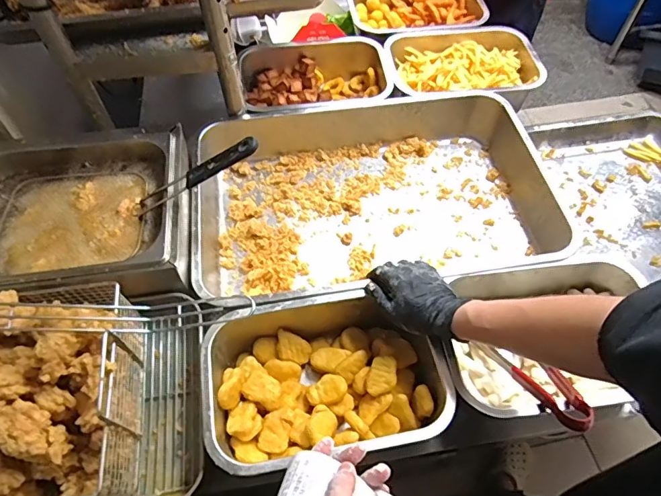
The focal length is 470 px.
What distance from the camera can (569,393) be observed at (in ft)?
1.91

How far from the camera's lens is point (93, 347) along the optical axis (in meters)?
0.56

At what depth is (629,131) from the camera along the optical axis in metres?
1.04

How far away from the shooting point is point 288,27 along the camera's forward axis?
3.394 ft

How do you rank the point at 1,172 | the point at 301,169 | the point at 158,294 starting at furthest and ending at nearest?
the point at 301,169
the point at 1,172
the point at 158,294

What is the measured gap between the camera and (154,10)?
771mm

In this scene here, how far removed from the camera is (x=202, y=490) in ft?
1.94

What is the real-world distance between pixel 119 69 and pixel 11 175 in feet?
0.81

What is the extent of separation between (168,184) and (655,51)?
2.50 m

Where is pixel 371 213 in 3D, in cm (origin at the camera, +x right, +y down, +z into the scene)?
(7.6, -6.4, 87.7)

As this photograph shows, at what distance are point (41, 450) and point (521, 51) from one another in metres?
1.11

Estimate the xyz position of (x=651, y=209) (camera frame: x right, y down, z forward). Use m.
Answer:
(0.648, -0.078, 0.956)

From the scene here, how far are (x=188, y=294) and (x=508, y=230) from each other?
0.56m

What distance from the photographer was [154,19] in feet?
2.56

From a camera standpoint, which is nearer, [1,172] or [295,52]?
[1,172]

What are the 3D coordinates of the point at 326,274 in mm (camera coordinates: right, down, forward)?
(-7, 45, 805)

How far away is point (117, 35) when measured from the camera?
79.5cm

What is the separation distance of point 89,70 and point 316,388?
2.052 ft

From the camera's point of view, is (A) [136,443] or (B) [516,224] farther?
(B) [516,224]

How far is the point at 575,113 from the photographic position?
2.22 metres

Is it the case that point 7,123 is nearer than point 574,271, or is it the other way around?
point 574,271

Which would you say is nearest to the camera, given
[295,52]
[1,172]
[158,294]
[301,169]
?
[158,294]

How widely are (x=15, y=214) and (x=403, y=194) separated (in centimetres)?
64.8
